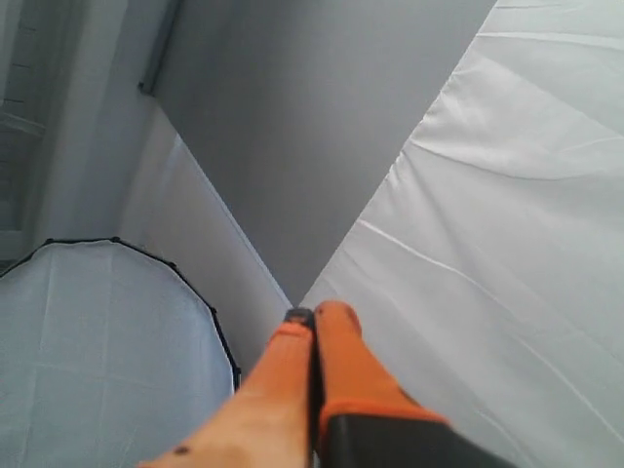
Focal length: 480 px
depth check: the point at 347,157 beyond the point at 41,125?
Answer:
No.
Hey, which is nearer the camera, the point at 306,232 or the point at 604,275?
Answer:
The point at 604,275.
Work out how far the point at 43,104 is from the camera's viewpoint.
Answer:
6.9 ft.
